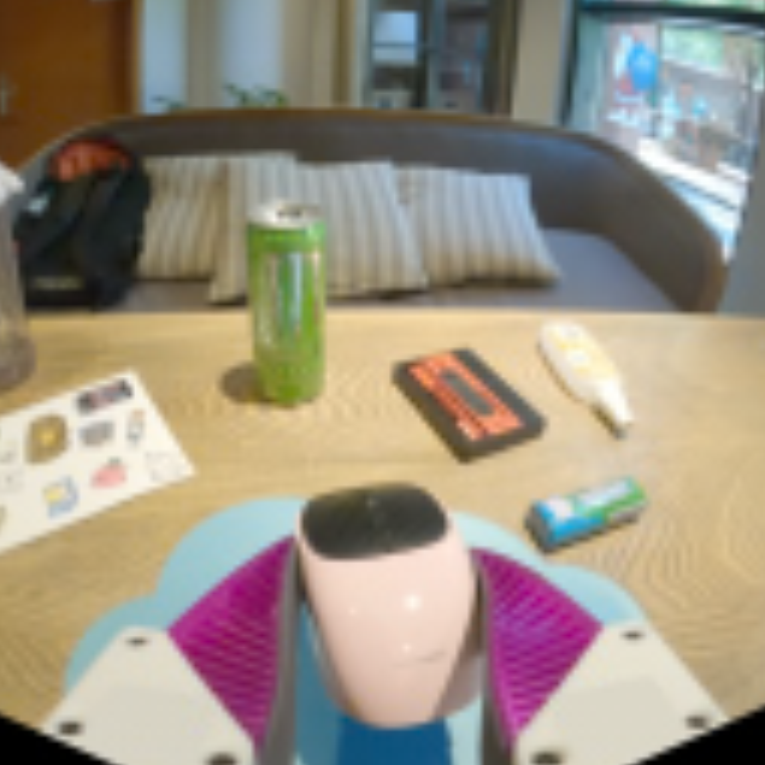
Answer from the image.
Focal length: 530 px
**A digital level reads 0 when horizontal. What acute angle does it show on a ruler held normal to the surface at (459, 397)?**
89 deg.

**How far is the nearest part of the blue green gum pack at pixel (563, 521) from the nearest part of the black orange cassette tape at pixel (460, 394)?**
0.065 m.

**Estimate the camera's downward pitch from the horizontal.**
36 deg.

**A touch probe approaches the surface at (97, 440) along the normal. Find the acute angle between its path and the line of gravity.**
0 deg.

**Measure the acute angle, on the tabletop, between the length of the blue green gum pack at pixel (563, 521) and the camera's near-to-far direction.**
72 deg.

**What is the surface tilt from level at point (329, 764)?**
2 deg.

